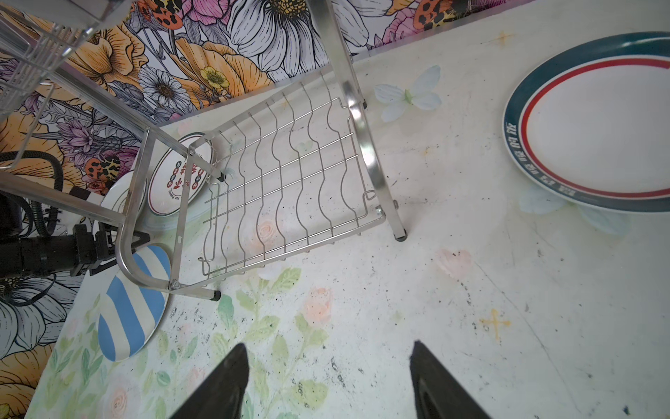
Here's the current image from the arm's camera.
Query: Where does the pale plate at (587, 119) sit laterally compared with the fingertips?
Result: Just about 28.7 cm right.
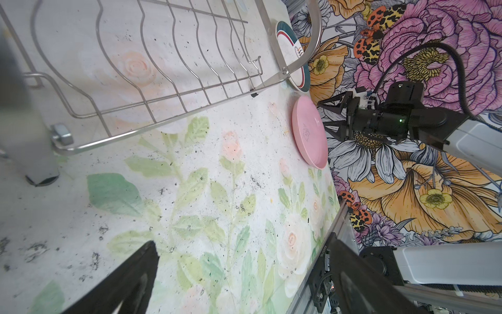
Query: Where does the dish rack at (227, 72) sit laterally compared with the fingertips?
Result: Just about 3.2 cm left.
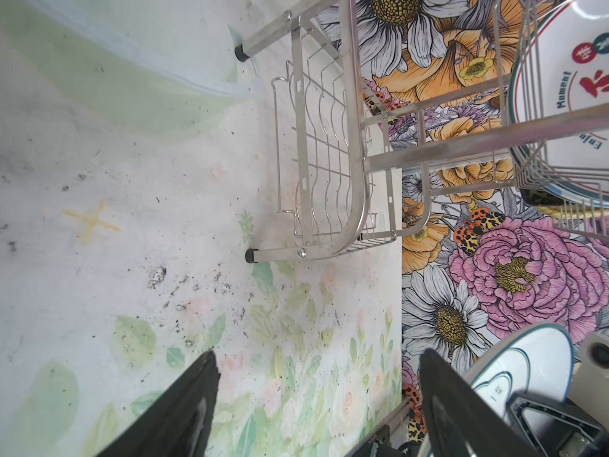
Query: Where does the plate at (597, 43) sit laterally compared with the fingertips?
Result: Just about 26.0 cm right.
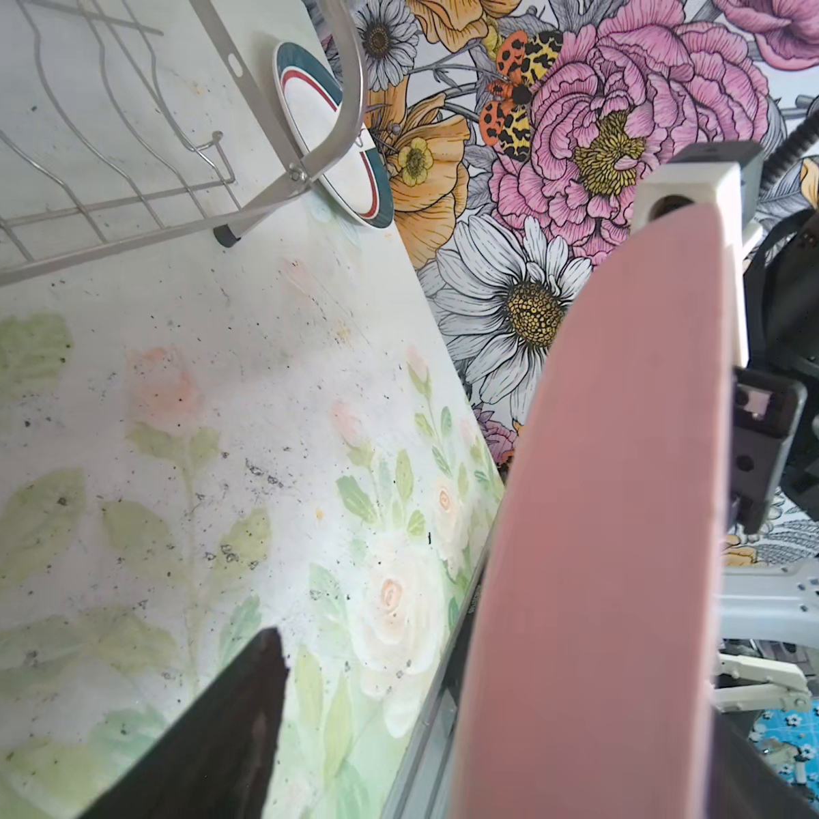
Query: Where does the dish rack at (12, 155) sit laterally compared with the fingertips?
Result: Just about 21.4 cm left.
